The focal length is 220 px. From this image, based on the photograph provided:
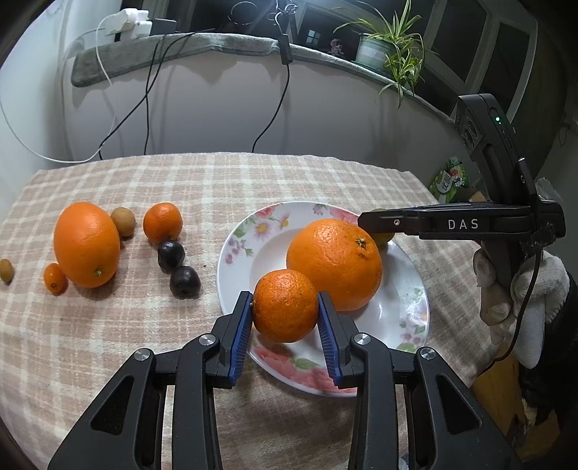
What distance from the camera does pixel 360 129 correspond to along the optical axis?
512 mm

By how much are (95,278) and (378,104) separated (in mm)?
636

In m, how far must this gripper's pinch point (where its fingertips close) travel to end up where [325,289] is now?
0.028

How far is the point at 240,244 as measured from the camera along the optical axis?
172 millimetres

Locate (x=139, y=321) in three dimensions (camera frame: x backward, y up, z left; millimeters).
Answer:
(-132, -60, 108)

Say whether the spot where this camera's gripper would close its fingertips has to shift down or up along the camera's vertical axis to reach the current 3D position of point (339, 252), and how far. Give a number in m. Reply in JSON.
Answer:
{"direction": "up", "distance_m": 0.027}

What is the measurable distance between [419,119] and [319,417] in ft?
2.409

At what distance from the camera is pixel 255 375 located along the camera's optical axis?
131 mm

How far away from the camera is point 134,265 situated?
0.533ft

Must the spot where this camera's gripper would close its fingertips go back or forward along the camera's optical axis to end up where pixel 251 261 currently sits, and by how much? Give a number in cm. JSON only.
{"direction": "forward", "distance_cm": 4.2}

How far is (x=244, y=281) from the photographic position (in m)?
0.157

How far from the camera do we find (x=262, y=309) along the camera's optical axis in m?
0.101

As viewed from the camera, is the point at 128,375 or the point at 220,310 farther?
the point at 220,310

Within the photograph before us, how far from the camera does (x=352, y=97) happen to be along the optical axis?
433 millimetres

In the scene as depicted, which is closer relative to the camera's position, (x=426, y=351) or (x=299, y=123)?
(x=426, y=351)

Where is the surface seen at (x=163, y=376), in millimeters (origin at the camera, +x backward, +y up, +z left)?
(-60, -48, 43)

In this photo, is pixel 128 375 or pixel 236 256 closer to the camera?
pixel 128 375

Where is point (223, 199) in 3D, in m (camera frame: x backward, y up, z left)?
(-0.241, 0.046, 0.069)

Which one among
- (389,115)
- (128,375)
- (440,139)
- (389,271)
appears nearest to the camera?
(128,375)

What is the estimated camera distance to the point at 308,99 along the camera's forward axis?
16.58 inches

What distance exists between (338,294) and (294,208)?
103mm

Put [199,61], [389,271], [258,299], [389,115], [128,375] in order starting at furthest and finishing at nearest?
[389,115]
[199,61]
[389,271]
[258,299]
[128,375]

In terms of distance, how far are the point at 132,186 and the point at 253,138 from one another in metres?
0.318

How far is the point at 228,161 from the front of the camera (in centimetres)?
30.3

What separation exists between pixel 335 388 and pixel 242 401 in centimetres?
6.1

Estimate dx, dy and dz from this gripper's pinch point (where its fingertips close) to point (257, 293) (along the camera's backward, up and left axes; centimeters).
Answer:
(2.2, 0.9, 1.3)

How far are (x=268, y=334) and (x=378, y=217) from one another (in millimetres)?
126
